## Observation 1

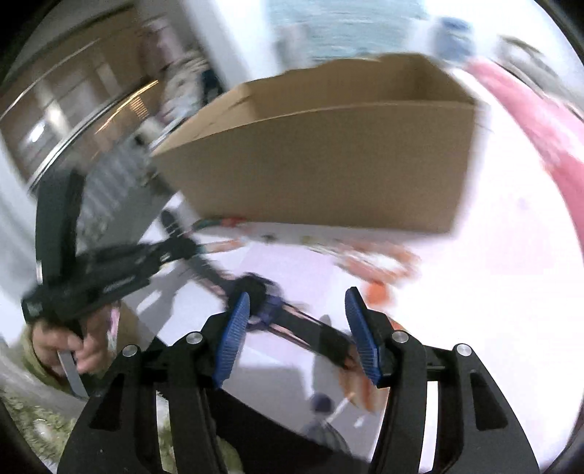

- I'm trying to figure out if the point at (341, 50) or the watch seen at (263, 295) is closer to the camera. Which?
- The watch seen at (263, 295).
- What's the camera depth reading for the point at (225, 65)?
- 1287 millimeters.
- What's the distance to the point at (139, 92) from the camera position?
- 1571 millimeters.
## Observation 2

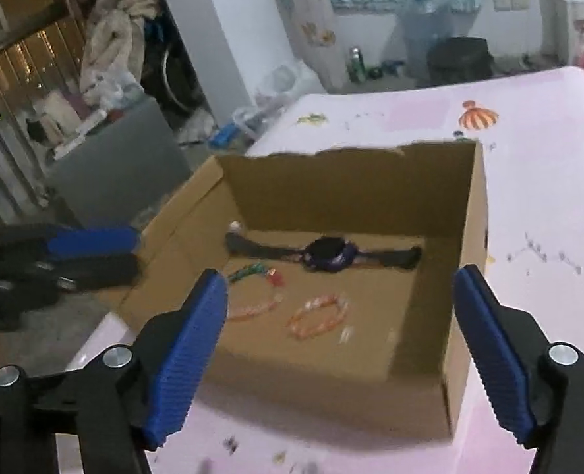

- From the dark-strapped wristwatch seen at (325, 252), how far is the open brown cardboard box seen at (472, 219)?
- 180 millimeters.
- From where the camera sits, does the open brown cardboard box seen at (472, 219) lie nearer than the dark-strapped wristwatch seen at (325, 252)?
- Yep.
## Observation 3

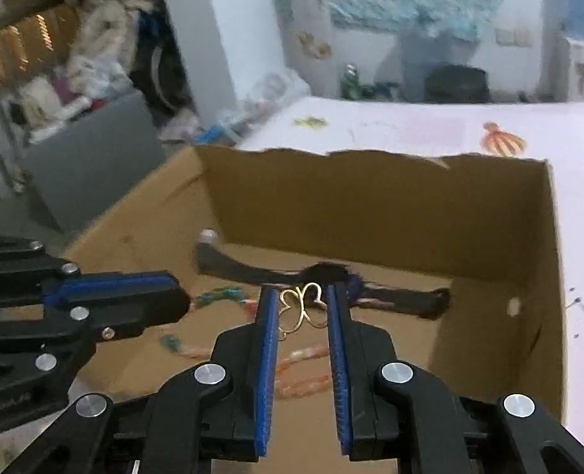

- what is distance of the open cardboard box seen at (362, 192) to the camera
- 294 millimeters.
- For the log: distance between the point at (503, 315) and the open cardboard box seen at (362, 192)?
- 144 millimeters.
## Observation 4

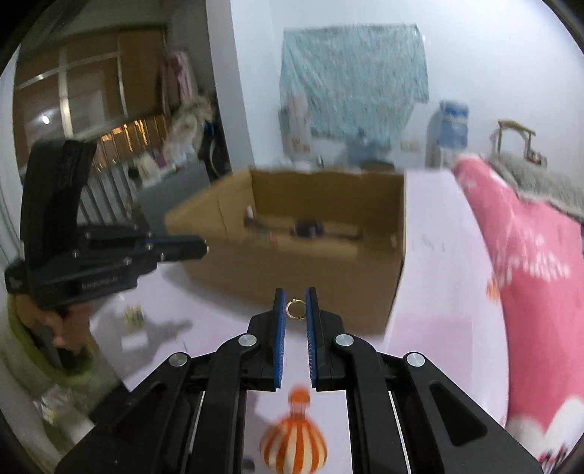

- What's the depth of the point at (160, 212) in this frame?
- 1397 millimeters.
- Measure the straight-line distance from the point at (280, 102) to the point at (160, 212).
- 1434 millimeters.
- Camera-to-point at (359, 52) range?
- 1369 millimeters.
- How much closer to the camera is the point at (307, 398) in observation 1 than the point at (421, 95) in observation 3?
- 1576 millimeters.
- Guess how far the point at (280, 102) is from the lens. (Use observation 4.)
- 1876 millimeters.
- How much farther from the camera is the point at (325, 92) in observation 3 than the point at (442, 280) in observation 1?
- 1720 millimeters.
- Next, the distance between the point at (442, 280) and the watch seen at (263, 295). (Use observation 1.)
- 146 millimeters.
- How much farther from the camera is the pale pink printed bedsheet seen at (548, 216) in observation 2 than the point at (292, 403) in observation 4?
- 174 millimeters.
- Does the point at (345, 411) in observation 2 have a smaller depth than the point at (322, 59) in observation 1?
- Yep.
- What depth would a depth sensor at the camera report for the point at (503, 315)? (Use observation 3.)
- 259 millimeters.
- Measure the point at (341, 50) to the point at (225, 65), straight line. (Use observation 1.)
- 958 millimeters.
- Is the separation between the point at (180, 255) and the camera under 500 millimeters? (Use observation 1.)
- Yep.
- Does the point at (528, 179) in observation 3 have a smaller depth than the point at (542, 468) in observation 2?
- Nope.
